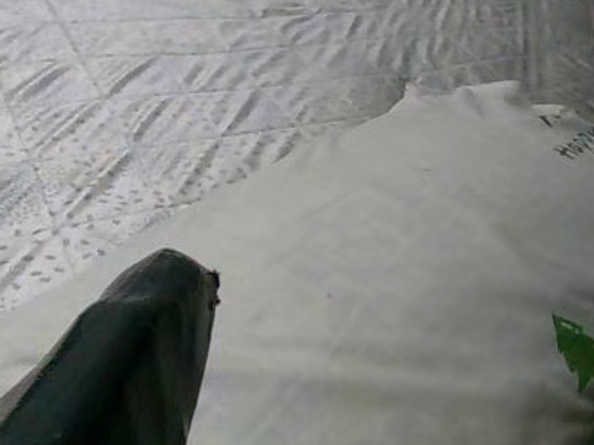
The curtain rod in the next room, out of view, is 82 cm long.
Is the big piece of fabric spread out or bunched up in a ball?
The fabric is spread out, with a few soft wrinkles.
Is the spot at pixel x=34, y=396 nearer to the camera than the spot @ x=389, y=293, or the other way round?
Of the spot @ x=389, y=293 and the spot at pixel x=34, y=396, the lower depth value goes to the spot at pixel x=34, y=396.
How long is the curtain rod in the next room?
The curtain rod in the next room is 82 cm long.
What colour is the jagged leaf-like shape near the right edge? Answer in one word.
Green
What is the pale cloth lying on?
The pale cloth is lying on a patterned surface that looks tiled.
